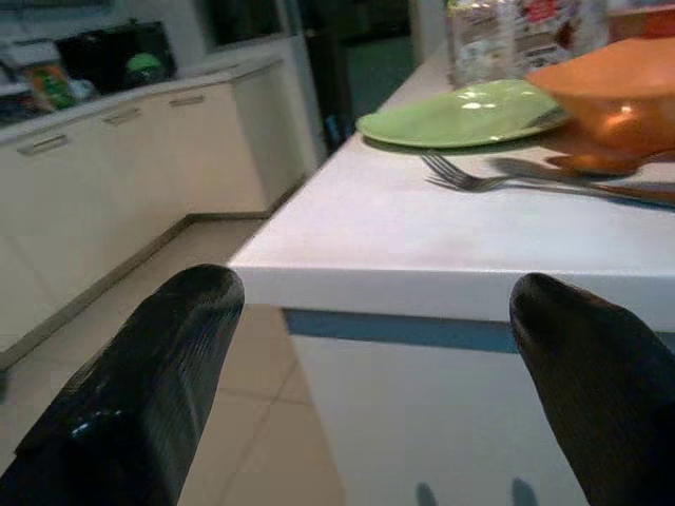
Question: From this vantage point, how far off is the orange-handled utensil at (634, 192)?
Answer: 0.265 meters

Question: Kindly provide the distance between the orange-handled utensil at (634, 192) and pixel (198, 358).
Answer: 0.288 meters

Question: Guess how far pixel (465, 327) is from the lens.
Answer: 0.269 meters

Question: Can you measure pixel (467, 189) to pixel (623, 355)?
Answer: 0.271 meters

Question: Please report the distance between the lens and pixel (198, 358).
Answer: 0.075 meters

Question: Estimate the distance that separates pixel (526, 98) and pixel (458, 183).
Answer: 0.231 meters

Question: Is pixel (458, 183) farther from the camera than pixel (526, 98), or is it the other way around?
Answer: pixel (526, 98)

Question: Pick the farther one: pixel (467, 189) or pixel (587, 364).
Answer: pixel (467, 189)

